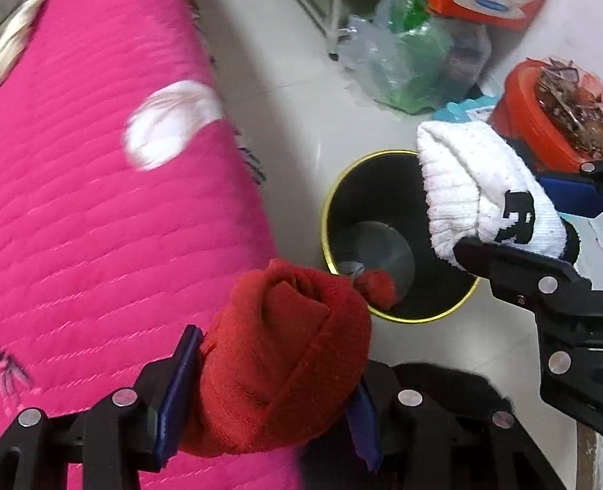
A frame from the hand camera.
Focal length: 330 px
farther from camera: the white sock at <484, 195> or the pink bed at <85, 233>?
[1] the pink bed
[2] the white sock
1
Which is nearer to us in this shot, point <31, 267> or point <348, 379>?
[1] point <31, 267>
[2] point <348, 379>
2
Tell me which of point <100, 7> and the rolled red sock at <282, 367> sits nearer to the lens.
[1] the rolled red sock at <282, 367>
[2] point <100, 7>
1
From the rolled red sock at <282, 367>, how far is the pink bed at <85, 233>?
[1] 92 millimetres
[2] 164 millimetres
2
What distance separates point <179, 244> from the camera?
[1] 298 millimetres
[2] 181 millimetres
[3] 491 millimetres
2
Hey, which is nearer the camera, point <258, 300> or point <460, 174>?
[1] point <258, 300>
[2] point <460, 174>
1
Let me check the distance from point <31, 267> to the white sock at <484, 195>.
[1] 59 millimetres
[2] 246 millimetres
[3] 120 millimetres
2
What distance is there between point <509, 77> and point <179, 244>?
[1] 532 millimetres
[2] 188 millimetres
[3] 316 millimetres
[4] 112 millimetres
1
